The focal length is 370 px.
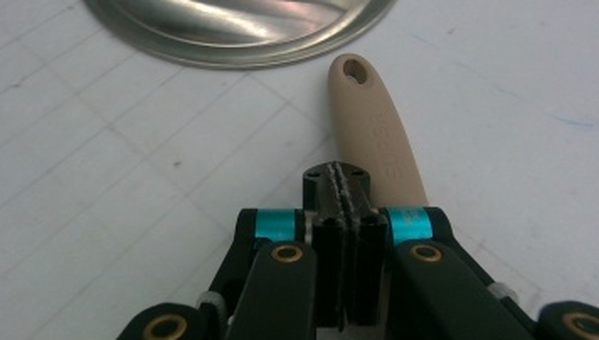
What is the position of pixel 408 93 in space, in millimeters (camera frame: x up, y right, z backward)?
(28, 40, -136)

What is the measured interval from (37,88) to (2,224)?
0.051m

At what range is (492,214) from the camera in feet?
0.380

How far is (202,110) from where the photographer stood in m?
0.129

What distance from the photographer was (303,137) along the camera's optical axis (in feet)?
0.412

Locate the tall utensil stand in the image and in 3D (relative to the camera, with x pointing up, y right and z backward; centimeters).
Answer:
(241, 12), at (6.1, -2.3, -14.4)

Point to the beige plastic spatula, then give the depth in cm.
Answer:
(376, 123), 9.8 cm

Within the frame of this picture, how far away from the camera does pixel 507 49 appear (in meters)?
0.148

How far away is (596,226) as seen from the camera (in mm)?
116

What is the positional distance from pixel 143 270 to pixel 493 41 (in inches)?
6.10

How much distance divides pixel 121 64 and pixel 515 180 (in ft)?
0.477

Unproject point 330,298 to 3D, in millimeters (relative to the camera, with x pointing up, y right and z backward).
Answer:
(-26, 6, -72)

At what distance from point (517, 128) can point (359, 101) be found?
2.66 inches

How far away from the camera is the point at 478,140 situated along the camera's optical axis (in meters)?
0.128

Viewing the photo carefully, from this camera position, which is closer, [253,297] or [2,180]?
[253,297]

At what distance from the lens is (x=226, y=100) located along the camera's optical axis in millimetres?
131

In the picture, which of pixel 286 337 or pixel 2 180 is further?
pixel 2 180

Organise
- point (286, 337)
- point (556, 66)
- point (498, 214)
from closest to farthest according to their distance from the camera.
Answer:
point (286, 337)
point (498, 214)
point (556, 66)

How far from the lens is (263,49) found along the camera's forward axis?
137 millimetres
